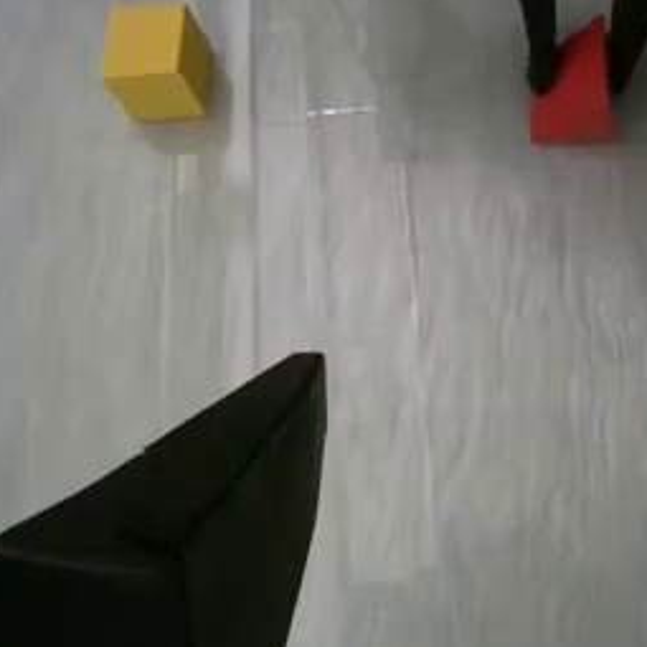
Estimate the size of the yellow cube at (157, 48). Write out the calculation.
Actual size: about 4.2 cm
Opposite edges: (157, 6), (157, 120)
Apparent size = 120 - 6 = 114 px
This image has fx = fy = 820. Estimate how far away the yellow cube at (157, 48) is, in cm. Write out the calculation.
Depth = focal length * actual size / apparent size = 820 * 4.2 / 114 = 30.2 cm
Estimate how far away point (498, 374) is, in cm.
26.6
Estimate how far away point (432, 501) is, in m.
0.25
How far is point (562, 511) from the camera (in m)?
0.25
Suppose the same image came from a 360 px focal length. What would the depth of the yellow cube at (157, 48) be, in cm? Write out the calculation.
Depth = focal length * actual size / apparent size = 360 * 4.2 / 114 = 13.3 cm
